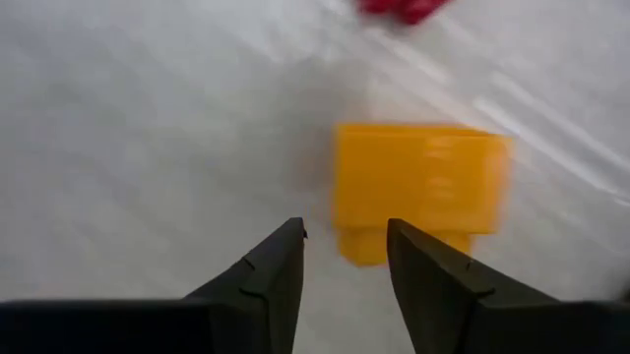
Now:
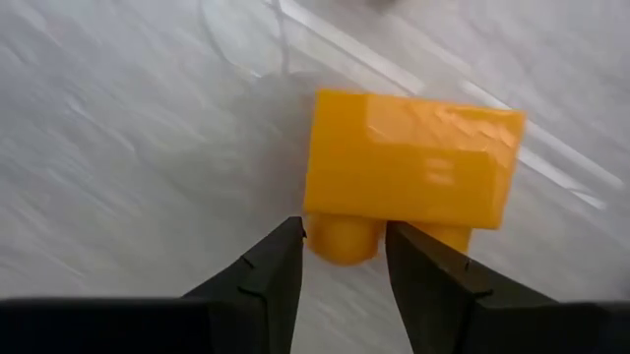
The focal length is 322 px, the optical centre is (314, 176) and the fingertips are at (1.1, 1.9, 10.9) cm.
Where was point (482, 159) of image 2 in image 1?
[478, 177]
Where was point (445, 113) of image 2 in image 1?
[446, 142]
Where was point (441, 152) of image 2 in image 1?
[442, 173]
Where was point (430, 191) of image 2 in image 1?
[434, 203]
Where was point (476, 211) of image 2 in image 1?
[474, 220]
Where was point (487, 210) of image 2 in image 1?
[483, 219]
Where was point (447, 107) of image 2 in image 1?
[447, 137]
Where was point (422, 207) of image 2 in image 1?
[428, 217]
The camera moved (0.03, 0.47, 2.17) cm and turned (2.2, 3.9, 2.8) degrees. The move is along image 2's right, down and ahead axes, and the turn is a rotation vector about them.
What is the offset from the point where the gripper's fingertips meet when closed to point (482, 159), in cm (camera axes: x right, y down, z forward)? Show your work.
Match in image 1: (478, 177)
Lens distortion: small
Without the rotation = (478, 177) rotated by (-2.2, -3.9, -2.8) degrees = (451, 182)
Disparity in x = 451 - 482 = -31 px
Pixels from centre = 451 - 314 = 137 px
Depth = (focal length * move right - pixels from centre * move ahead) / disparity = (322 * 0.03 - 137 * 2.17) / (-31) = (9.66 - 297.29) / (-31) = -287.63 / (-31) = 9.3 cm
Right of the camera = (x - centre x) * depth / focal length = (482 - 314) * 9.3 / 322 = 4.9 cm
Down from the camera = (y - centre y) * depth / focal length = (159 - 176) * 9.3 / 322 = -0.5 cm
Offset = (right, down, depth) - fingertips = (4.9, -0.5, 9.3) - (1.1, 1.9, 10.9) = (3.8, -2.4, -1.6) cm
Between the fingers? no
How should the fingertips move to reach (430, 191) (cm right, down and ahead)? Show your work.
Match in image 1: (434, 203)
Lens distortion: small
Without the rotation = (434, 203) rotated by (-2.2, -3.9, -2.8) degrees = (411, 209)
Disparity in x = 411 - 430 = -19 px
Pixels from centre = 411 - 314 = 97 px
Depth = (focal length * move right - pixels from centre * move ahead) / disparity = (322 * 0.03 - 97 * 2.17) / (-19) = (9.66 - 210.49) / (-19) = -200.83 / (-19) = 10.6 cm
Right of the camera = (x - centre x) * depth / focal length = (430 - 314) * 10.6 / 322 = 3.8 cm
Down from the camera = (y - centre y) * depth / focal length = (191 - 176) * 10.6 / 322 = 0.5 cm
Offset = (right, down, depth) - fingertips = (3.8, 0.5, 10.6) - (1.1, 1.9, 10.9) = (2.7, -1.4, -0.3) cm
Between the fingers? maybe
